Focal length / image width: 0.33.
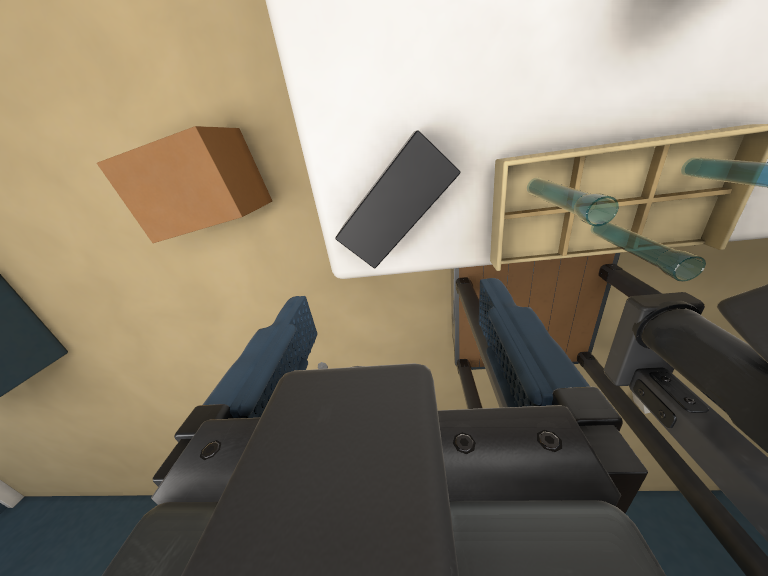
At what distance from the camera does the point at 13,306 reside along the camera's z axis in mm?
1351

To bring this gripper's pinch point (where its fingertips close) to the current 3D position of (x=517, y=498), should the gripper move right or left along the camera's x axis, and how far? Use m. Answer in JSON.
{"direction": "right", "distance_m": 0.020}

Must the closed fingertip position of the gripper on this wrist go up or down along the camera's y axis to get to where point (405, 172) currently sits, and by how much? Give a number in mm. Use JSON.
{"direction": "up", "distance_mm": 119}

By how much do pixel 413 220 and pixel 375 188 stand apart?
1.91 inches

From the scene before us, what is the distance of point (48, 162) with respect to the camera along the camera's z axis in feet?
3.49

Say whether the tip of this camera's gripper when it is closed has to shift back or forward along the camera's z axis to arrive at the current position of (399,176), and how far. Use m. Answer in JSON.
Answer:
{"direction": "forward", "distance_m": 0.102}

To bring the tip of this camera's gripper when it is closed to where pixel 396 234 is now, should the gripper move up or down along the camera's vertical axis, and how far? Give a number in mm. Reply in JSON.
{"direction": "up", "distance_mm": 67}

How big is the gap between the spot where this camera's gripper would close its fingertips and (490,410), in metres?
0.10

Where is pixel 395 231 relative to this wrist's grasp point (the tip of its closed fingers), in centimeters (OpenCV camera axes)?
(0.7, -7.0, 12.8)

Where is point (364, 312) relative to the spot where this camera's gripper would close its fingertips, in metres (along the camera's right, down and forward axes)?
(-0.098, 0.105, 1.162)

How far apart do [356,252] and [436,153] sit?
12.3cm

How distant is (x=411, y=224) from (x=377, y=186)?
5.0 cm

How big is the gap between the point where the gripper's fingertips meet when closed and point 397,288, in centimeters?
109.1

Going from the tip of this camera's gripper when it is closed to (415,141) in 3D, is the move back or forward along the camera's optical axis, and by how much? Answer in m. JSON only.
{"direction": "forward", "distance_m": 0.087}

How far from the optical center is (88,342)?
4.964ft

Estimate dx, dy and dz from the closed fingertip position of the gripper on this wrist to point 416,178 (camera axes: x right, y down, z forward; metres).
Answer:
(0.025, -0.114, 0.102)

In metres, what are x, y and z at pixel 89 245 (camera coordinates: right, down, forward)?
(-1.302, -0.188, 1.227)

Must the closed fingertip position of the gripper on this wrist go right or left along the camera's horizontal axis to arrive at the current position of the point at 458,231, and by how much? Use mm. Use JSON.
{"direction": "right", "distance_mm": 86}

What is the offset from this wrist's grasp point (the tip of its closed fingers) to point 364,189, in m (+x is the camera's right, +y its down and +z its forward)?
(-0.027, -0.125, 0.162)

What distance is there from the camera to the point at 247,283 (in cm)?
127.7
